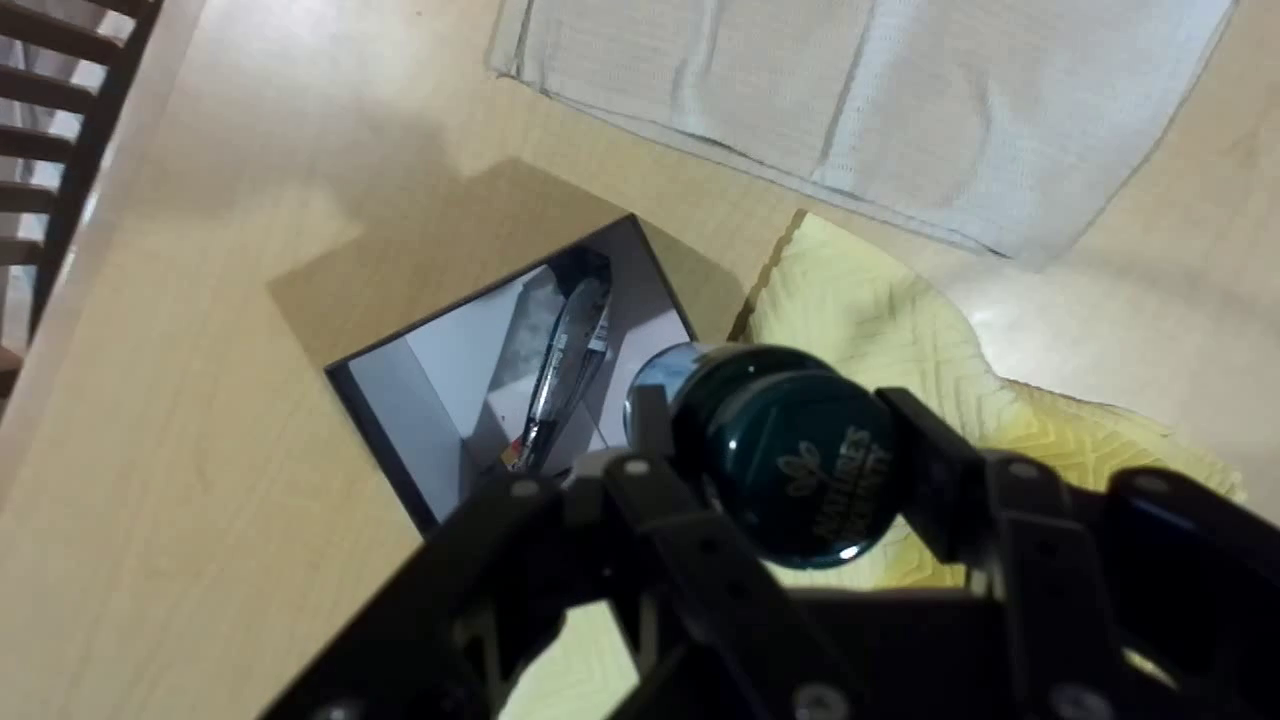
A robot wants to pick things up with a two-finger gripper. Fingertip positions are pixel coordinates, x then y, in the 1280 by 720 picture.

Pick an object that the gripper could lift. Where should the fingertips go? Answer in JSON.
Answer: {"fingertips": [[526, 350], [620, 367]]}

